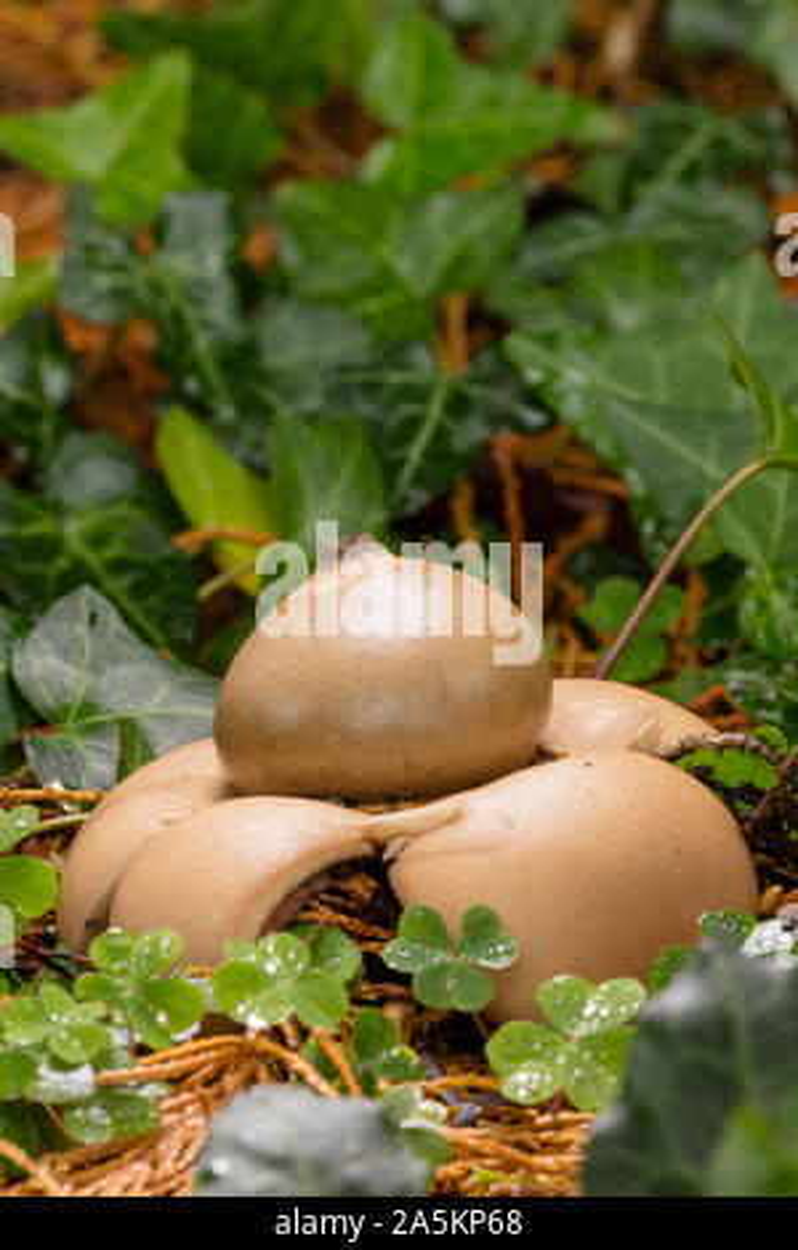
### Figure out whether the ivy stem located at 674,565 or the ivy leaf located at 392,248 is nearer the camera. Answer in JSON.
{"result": "ivy stem"}

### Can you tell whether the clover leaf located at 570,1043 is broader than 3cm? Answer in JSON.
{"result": false}

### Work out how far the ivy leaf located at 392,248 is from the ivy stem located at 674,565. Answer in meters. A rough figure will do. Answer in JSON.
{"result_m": 0.12}

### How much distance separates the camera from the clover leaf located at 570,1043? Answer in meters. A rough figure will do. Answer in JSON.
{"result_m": 0.25}

